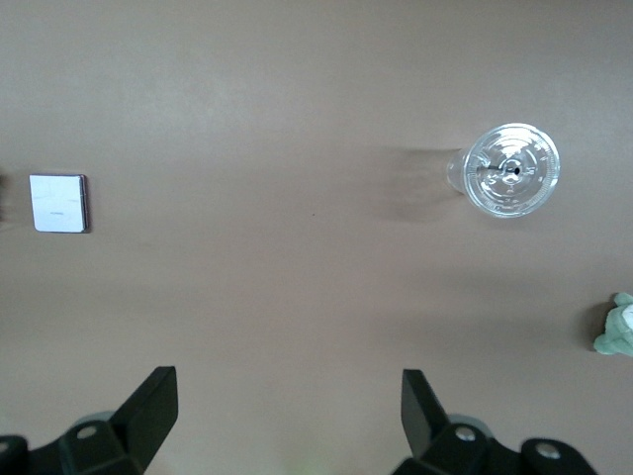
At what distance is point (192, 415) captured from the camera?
635mm

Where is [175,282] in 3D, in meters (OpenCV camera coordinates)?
(-0.223, 0.068, 0.594)

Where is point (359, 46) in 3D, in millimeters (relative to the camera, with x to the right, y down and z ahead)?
(55, -263, 519)

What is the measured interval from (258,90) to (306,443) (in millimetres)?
562

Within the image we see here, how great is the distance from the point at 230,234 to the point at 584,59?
0.544 meters

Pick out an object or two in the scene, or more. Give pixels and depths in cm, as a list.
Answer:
- phone (59, 204): 56.5 cm

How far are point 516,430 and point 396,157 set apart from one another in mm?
475

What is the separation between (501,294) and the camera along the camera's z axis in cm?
57.0

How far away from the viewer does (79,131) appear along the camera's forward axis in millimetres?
561

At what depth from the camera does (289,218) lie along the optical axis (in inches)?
22.30

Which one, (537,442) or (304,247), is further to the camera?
(304,247)

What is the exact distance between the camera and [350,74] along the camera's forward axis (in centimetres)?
52.6

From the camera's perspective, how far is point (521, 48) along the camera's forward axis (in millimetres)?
509

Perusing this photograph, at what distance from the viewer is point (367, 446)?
0.628 metres

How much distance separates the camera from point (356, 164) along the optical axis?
1.797 ft

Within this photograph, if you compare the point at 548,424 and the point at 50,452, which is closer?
the point at 50,452

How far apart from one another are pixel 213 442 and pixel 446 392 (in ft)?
1.301

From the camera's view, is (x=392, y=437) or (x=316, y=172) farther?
(x=392, y=437)
